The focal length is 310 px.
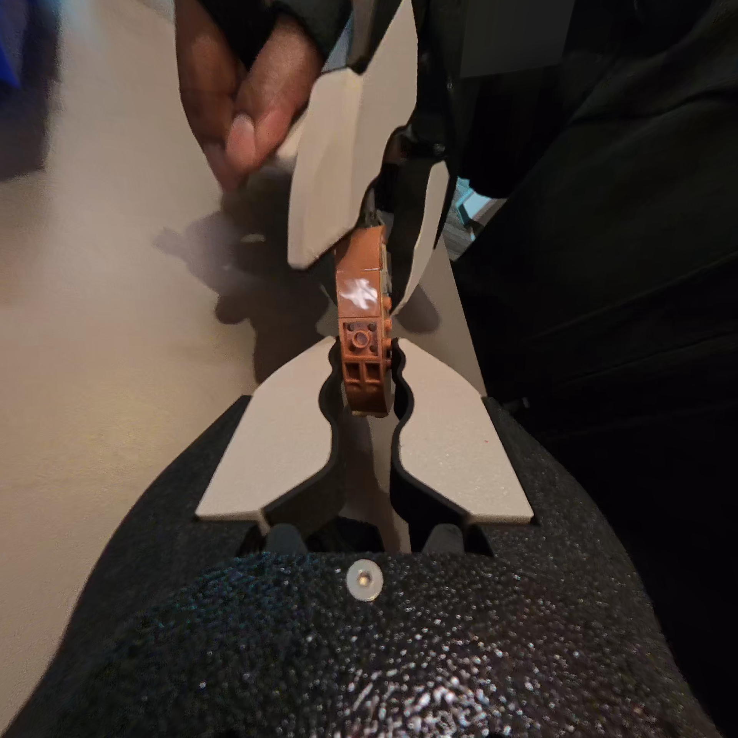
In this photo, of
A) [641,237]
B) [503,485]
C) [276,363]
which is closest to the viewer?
[503,485]

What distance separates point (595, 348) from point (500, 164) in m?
0.219

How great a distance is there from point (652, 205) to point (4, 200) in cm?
35.0

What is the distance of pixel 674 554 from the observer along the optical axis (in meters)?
0.175

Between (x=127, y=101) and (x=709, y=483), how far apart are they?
38.7cm

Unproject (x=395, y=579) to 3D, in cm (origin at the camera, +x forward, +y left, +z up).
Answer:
(4.9, -0.4, -3.3)

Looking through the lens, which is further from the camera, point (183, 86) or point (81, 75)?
point (81, 75)

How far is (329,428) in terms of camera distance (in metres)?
0.082

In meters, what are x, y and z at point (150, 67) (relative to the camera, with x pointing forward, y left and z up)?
(0.199, 0.140, 0.193)

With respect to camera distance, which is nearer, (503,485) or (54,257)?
(503,485)

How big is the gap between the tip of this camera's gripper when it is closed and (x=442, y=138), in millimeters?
106

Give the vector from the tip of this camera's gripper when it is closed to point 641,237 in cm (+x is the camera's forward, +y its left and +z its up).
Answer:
(6.3, -18.1, 7.6)

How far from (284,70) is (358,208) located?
4.9 cm

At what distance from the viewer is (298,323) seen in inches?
7.24

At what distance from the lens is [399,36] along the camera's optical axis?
0.323ft

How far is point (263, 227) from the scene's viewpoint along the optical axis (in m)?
0.198

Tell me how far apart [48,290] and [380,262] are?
0.445 feet

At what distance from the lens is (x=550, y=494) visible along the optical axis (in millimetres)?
66

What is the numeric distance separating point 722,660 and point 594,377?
0.503 ft

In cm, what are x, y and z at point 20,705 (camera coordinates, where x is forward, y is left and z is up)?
(8.6, 9.7, -9.4)

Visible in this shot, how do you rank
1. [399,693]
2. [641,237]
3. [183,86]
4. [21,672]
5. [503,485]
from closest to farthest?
1. [399,693]
2. [503,485]
3. [21,672]
4. [183,86]
5. [641,237]

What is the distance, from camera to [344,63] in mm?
88

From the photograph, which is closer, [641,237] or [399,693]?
[399,693]

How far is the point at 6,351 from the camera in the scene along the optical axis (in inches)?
4.44

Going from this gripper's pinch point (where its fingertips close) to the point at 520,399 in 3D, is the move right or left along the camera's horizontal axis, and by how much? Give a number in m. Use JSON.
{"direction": "right", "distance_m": 0.121}

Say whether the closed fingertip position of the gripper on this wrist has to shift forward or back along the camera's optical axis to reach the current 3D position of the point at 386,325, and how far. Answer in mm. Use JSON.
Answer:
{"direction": "back", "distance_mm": 25}

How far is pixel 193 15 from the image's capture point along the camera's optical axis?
0.103 meters
